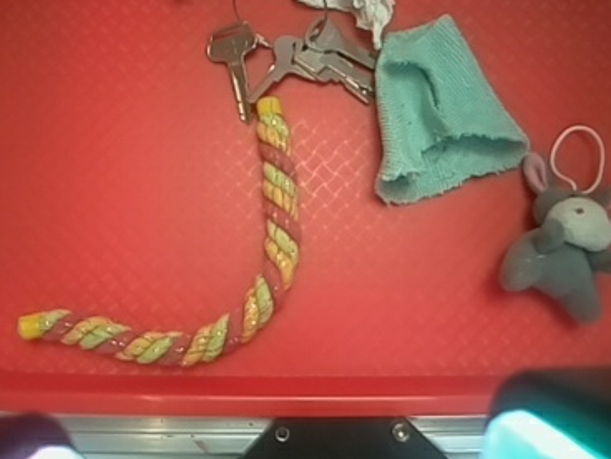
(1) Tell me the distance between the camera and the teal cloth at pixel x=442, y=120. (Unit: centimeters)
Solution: About 27.6 cm
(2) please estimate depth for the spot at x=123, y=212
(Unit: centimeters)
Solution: About 28.5 cm
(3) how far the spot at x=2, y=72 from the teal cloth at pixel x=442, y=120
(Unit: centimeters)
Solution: About 23.7 cm
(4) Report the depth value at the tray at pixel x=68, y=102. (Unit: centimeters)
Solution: About 29.3 cm
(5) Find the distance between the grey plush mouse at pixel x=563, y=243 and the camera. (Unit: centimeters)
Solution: About 25.7 cm
